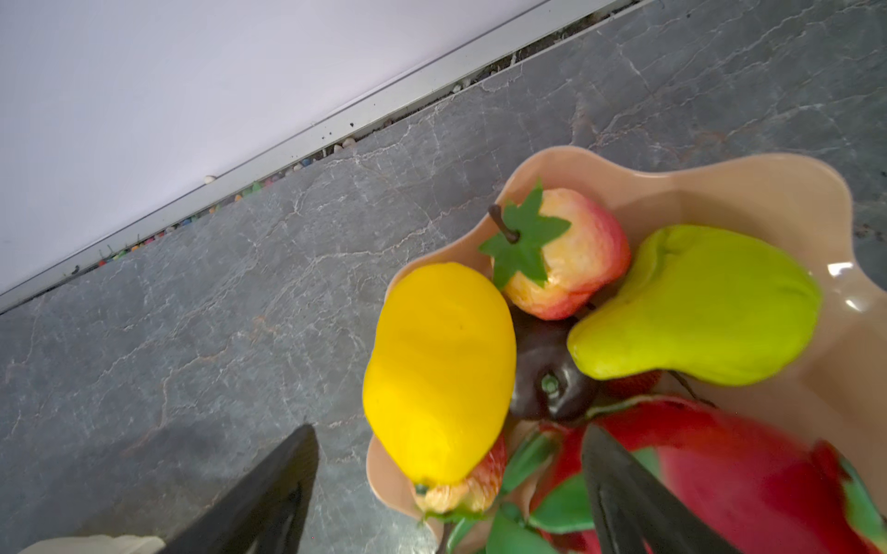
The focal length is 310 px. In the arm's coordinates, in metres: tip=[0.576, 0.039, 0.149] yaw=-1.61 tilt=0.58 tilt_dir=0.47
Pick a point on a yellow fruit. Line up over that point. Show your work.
Yellow fruit: at (439, 382)
Where the gripper would land: (453, 430)
Offset right in the picture ≈ -0.006 m
Offset up in the picture ≈ 0.014 m
Picture right, in the arm's axes = (cos(yaw), sin(yaw)) = (cos(-1.61), sin(-1.61)) = (-0.039, -0.999)
Picture up, in the arm's axes = (-sin(yaw), cos(yaw)) = (0.999, -0.039)
Move = offset right · picture right + offset up · picture up = -0.006 · (-0.039, -0.999) + 0.014 · (0.999, -0.039) = (0.014, 0.005) m
New position = tip + move = (0.576, 0.039) + (0.014, 0.005) = (0.590, 0.044) m
Distance to move = √(0.014² + 0.005²) = 0.015 m
Lined up already (within 0.02 m)? 0.015 < 0.02, so yes
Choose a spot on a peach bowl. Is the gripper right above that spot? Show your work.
Peach bowl: at (774, 197)
Where the gripper would land: (453, 430)
Offset right in the picture ≈ 0.119 m
Offset up in the picture ≈ 0.077 m
Picture right, in the arm's axes = (cos(yaw), sin(yaw)) = (cos(-1.61), sin(-1.61)) = (-0.039, -0.999)
Picture up, in the arm's axes = (-sin(yaw), cos(yaw)) = (0.999, -0.039)
Move = offset right · picture right + offset up · picture up = 0.119 · (-0.039, -0.999) + 0.077 · (0.999, -0.039) = (0.072, -0.122) m
New position = tip + move = (0.576, 0.039) + (0.072, -0.122) = (0.648, -0.083) m
Distance to move = √(0.072² + (-0.122)²) = 0.142 m
Lined up (within 0.02 m)? 0.142 ≥ 0.02, so no
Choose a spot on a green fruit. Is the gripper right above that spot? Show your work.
Green fruit: at (713, 310)
Where the gripper would land: (453, 430)
Offset right in the picture ≈ 0.088 m
Offset up in the picture ≈ 0.035 m
Picture right, in the arm's axes = (cos(yaw), sin(yaw)) = (cos(-1.61), sin(-1.61)) = (-0.039, -0.999)
Picture up, in the arm's axes = (-sin(yaw), cos(yaw)) = (0.999, -0.039)
Move = offset right · picture right + offset up · picture up = 0.088 · (-0.039, -0.999) + 0.035 · (0.999, -0.039) = (0.032, -0.089) m
New position = tip + move = (0.576, 0.039) + (0.032, -0.089) = (0.608, -0.050) m
Distance to move = √(0.032² + (-0.089)²) = 0.095 m
Lined up (within 0.02 m)? 0.095 ≥ 0.02, so no
